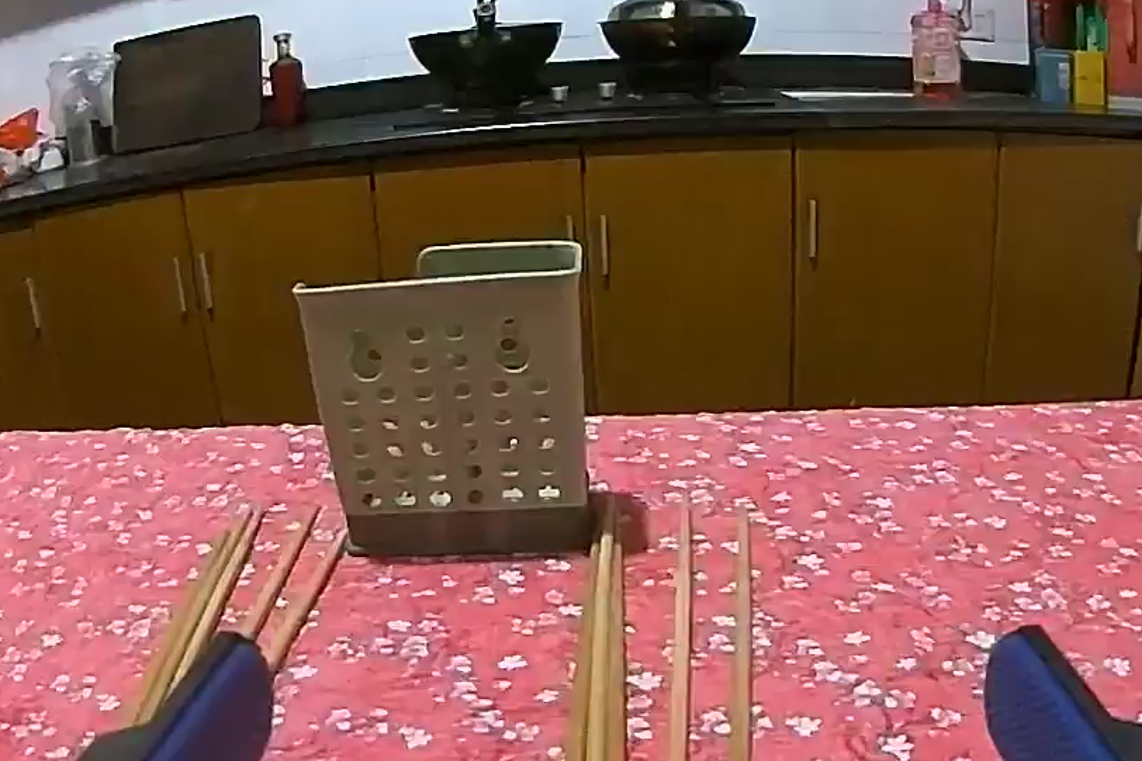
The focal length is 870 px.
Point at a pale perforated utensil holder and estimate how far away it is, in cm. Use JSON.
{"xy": [450, 381], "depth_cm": 39.3}
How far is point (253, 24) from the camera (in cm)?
180.8
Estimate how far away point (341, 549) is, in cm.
43.0
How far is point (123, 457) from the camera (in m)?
0.538
